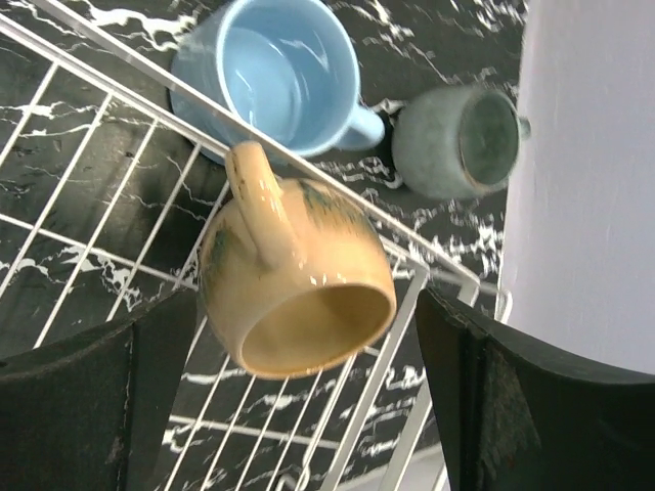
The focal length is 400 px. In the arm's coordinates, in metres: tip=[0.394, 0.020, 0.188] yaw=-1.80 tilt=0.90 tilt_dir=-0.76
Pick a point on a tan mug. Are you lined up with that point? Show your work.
Tan mug: at (273, 255)
Going straight down, the gripper lands at: (275, 282)
Error right in the picture ≈ -0.001 m
Error up in the picture ≈ 0.011 m
Picture right, in the arm's axes = (cos(yaw), sin(yaw)) = (cos(-1.80), sin(-1.80)) = (-0.227, -0.974)
Picture up, in the arm's axes = (-sin(yaw), cos(yaw)) = (0.974, -0.227)
Move = error right × picture right + error up × picture up = -0.001 × (-0.227, -0.974) + 0.011 × (0.974, -0.227) = (0.011, -0.002) m
Goal = tip + move = (0.394, 0.020) + (0.011, -0.002) = (0.405, 0.018) m
Distance to move = √(0.011² + (-0.002)²) = 0.011 m
Lined up (within 0.02 m)? 0.011 < 0.02, so yes
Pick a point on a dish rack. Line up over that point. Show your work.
Dish rack: at (469, 291)
Going straight down, the gripper lands at: (275, 282)
Error right in the picture ≈ 0.179 m
Error up in the picture ≈ -0.035 m
Picture right, in the arm's axes = (cos(yaw), sin(yaw)) = (cos(-1.80), sin(-1.80)) = (-0.227, -0.974)
Picture up, in the arm's axes = (-sin(yaw), cos(yaw)) = (0.974, -0.227)
Move = error right × picture right + error up × picture up = 0.179 × (-0.227, -0.974) + (-0.035) × (0.974, -0.227) = (-0.075, -0.166) m
Goal = tip + move = (0.394, 0.020) + (-0.075, -0.166) = (0.319, -0.146) m
Distance to move = √((-0.075)² + (-0.166)²) = 0.182 m
Lined up before the move (within 0.02 m)? 0.182 ≥ 0.02, so no
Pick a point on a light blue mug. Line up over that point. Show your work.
Light blue mug: at (276, 60)
Going straight down, the gripper lands at: (275, 282)
Error right in the picture ≈ 0.067 m
Error up in the picture ≈ 0.133 m
Picture right, in the arm's axes = (cos(yaw), sin(yaw)) = (cos(-1.80), sin(-1.80)) = (-0.227, -0.974)
Picture up, in the arm's axes = (-sin(yaw), cos(yaw)) = (0.974, -0.227)
Move = error right × picture right + error up × picture up = 0.067 × (-0.227, -0.974) + 0.133 × (0.974, -0.227) = (0.114, -0.095) m
Goal = tip + move = (0.394, 0.020) + (0.114, -0.095) = (0.508, -0.075) m
Distance to move = √(0.114² + (-0.095)²) = 0.148 m
Lined up before the move (within 0.02 m)? 0.148 ≥ 0.02, so no
